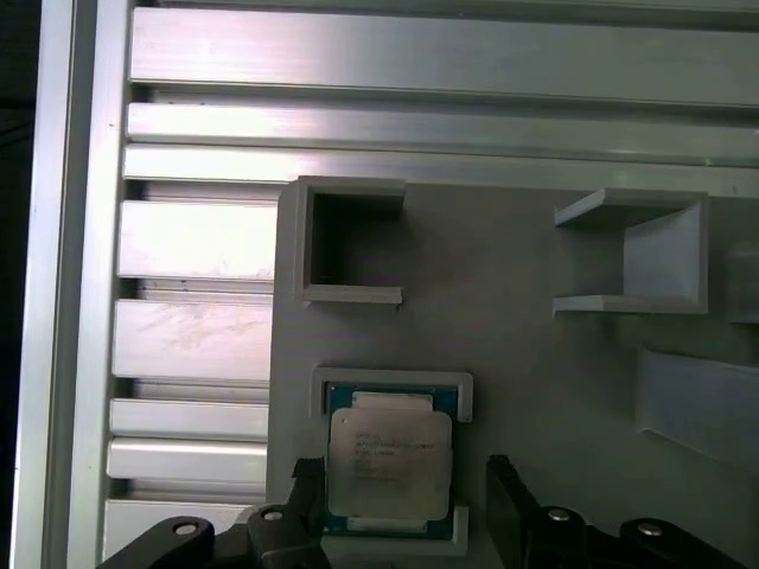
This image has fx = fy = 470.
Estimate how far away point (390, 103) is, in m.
0.192
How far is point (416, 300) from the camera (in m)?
0.181
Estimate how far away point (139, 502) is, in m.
0.185
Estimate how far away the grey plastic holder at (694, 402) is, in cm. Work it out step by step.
True size ≈ 3.0 cm
Edges: (693, 448), (706, 360)
Size in the image = sqrt((706 - 693)^2 + (448 - 360)^2) = 89 px
Distance from the camera = focal length * true size / size in the image = 470 * 3.0 / 89 = 15.8 cm
